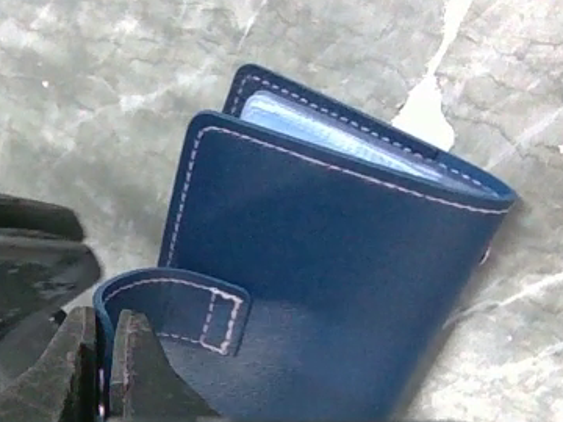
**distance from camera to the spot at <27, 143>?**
Its depth is about 0.253 metres.

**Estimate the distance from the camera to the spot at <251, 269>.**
Looks like 0.168 metres.

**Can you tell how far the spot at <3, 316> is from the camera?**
Estimated at 0.162 metres.

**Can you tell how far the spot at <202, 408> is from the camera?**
It's roughly 0.091 metres from the lens.

